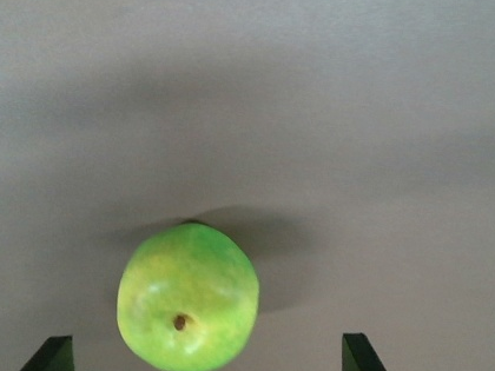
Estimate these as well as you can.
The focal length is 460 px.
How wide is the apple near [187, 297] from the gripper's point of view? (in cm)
7.5

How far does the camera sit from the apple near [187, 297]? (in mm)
233

